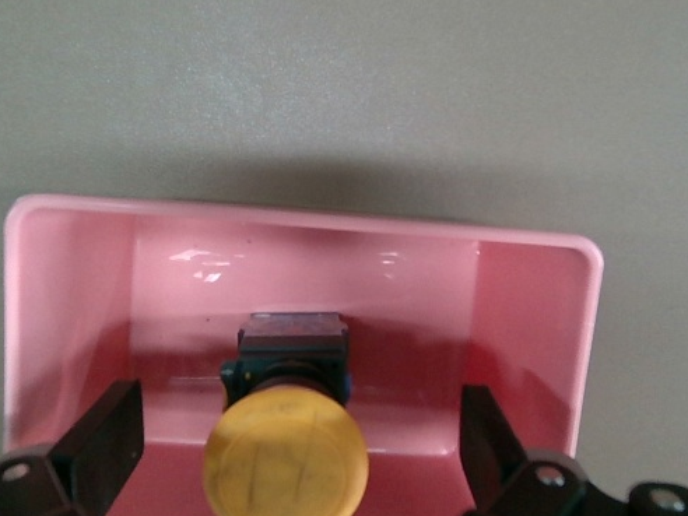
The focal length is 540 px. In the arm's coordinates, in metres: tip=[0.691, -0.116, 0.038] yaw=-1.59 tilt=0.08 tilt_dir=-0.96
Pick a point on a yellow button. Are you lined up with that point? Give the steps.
Yellow button: at (285, 464)
Going straight down, the gripper lands at: (306, 397)
Offset right in the picture ≈ -0.005 m
Offset up in the picture ≈ 0.002 m
Picture right, in the arm's axes = (cos(yaw), sin(yaw)) = (cos(-1.59), sin(-1.59)) = (-0.019, -1.000)
Picture up, in the arm's axes = (-sin(yaw), cos(yaw)) = (1.000, -0.019)
Move = offset right * picture right + offset up * picture up = -0.005 * (-0.019, -1.000) + 0.002 * (1.000, -0.019) = (0.002, 0.005) m
Target = tip + move = (0.691, -0.116) + (0.002, 0.005) = (0.693, -0.111) m
Distance to move = sqrt(0.002^2 + 0.005^2) = 0.005 m
Lined up (within 0.02 m)? 0.005 < 0.02, so yes
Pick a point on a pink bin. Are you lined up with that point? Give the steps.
Pink bin: at (73, 283)
Going straight down, the gripper lands at: (306, 397)
Offset right in the picture ≈ -0.064 m
Offset up in the picture ≈ 0.039 m
Picture right, in the arm's axes = (cos(yaw), sin(yaw)) = (cos(-1.59), sin(-1.59)) = (-0.019, -1.000)
Picture up, in the arm's axes = (-sin(yaw), cos(yaw)) = (1.000, -0.019)
Move = offset right * picture right + offset up * picture up = -0.064 * (-0.019, -1.000) + 0.039 * (1.000, -0.019) = (0.040, 0.063) m
Target = tip + move = (0.691, -0.116) + (0.040, 0.063) = (0.731, -0.053) m
Distance to move = sqrt(0.040^2 + 0.063^2) = 0.075 m
Lined up (within 0.02 m)? 0.075 >= 0.02, so no
